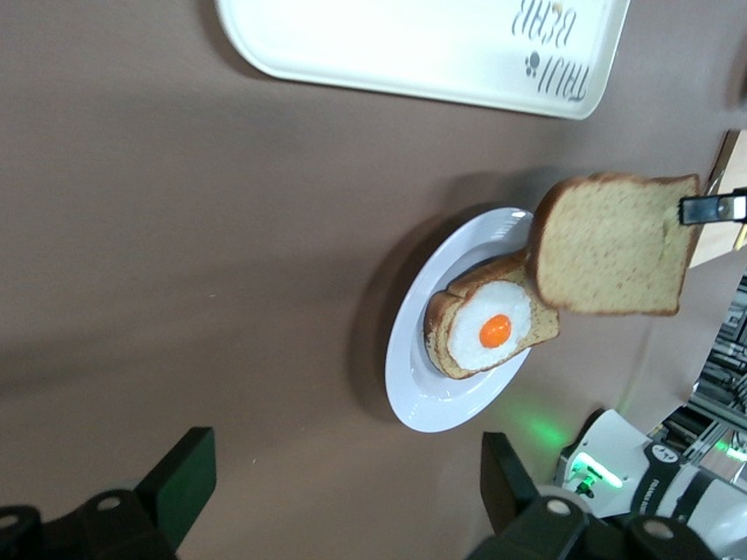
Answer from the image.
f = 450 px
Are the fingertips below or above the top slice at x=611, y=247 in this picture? below
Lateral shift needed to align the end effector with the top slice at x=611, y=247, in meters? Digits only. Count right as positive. +0.201
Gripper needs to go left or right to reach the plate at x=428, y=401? right
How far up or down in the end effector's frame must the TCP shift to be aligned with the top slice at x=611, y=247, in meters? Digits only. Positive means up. +0.075
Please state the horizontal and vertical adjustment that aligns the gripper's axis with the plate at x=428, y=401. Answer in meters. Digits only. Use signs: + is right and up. +0.057, -0.066
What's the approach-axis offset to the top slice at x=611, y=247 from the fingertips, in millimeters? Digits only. 211
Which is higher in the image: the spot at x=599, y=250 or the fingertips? the spot at x=599, y=250
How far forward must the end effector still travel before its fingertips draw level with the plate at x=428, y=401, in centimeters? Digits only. 24.4
